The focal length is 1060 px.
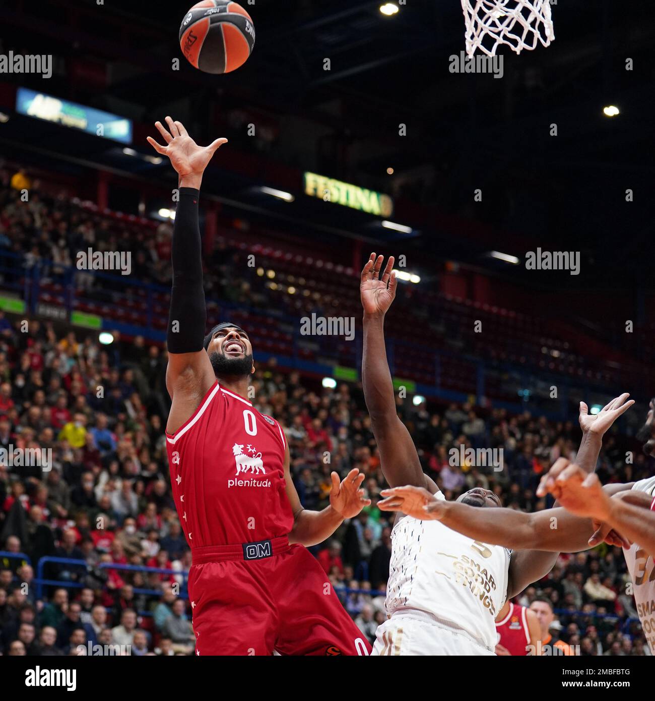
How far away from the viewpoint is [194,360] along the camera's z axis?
4922 mm

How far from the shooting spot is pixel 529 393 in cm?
2386

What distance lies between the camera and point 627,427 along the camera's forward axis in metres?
24.4

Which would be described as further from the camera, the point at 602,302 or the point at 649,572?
the point at 602,302

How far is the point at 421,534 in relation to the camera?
14.6 ft

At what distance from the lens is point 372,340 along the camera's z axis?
4.93m

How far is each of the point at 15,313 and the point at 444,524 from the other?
13.5 metres

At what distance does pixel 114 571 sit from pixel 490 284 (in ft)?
63.0

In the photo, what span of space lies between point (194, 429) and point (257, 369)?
13.8m

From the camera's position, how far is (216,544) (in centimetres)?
473

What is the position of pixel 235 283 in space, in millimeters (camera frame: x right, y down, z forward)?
(-1810, -1307, 20703)

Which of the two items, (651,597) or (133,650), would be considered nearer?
(651,597)

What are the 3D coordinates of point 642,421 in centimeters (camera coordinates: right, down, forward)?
(733, 166, 2464)

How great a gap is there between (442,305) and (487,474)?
7.85 m

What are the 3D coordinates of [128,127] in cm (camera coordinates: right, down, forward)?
(-380, -424, 2017)

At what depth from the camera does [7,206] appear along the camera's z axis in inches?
716

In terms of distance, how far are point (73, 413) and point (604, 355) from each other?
17.8 meters

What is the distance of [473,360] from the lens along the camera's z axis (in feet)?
76.1

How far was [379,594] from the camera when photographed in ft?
45.3

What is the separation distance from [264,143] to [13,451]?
1260cm
